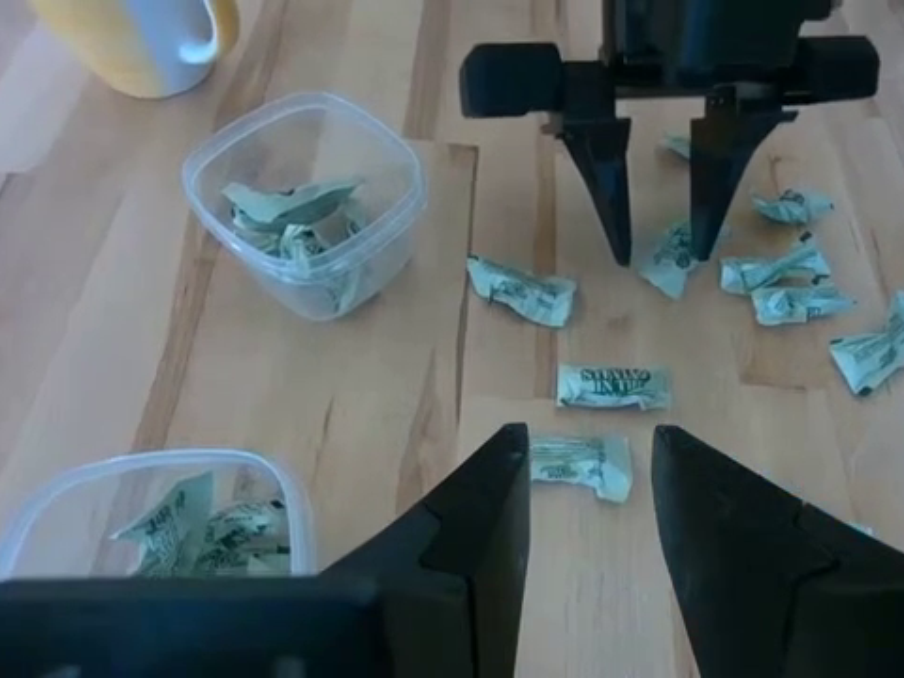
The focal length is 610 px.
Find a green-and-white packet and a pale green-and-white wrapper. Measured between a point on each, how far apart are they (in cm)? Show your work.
Green-and-white packet: at (869, 356), depth ≈ 29.7 cm
Pale green-and-white wrapper: at (539, 298), depth ≈ 29.0 cm
Gap in the image plane ≈ 16.4 cm
Depth gap = 29.7 − 29.0 = 0.7 cm
Total distance = √(gap in the image plane² + depth gap²) = √(16.4² + 0.7²) = 16.4 cm
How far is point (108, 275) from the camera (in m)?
0.279
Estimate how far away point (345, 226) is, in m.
0.286
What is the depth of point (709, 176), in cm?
29.2
